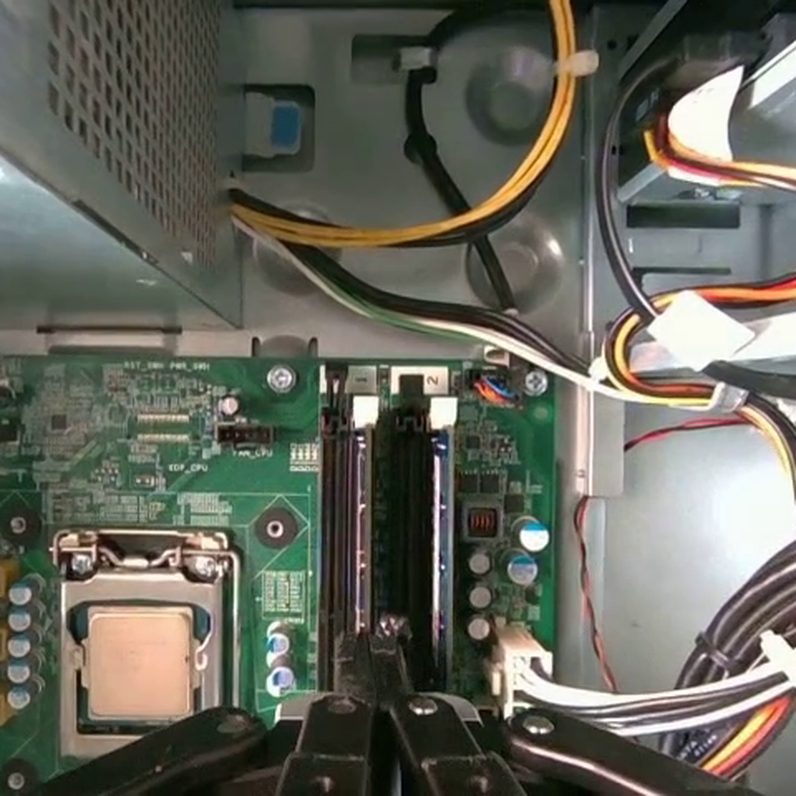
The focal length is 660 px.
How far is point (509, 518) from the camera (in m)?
0.185
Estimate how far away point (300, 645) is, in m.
0.188
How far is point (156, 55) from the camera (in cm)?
10.6
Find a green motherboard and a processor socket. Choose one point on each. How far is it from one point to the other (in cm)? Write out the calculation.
Green motherboard: at (130, 430), depth ≈ 19.0 cm
Processor socket: at (140, 654), depth ≈ 18.4 cm
Difference in the image plane ≈ 6.3 cm
Depth difference = 19.0 - 18.4 = 0.6 cm
Straight-line distance = sqrt(difference in the image plane^2 + depth difference^2) = sqrt(6.3^2 + 0.6^2) = 6.3 cm
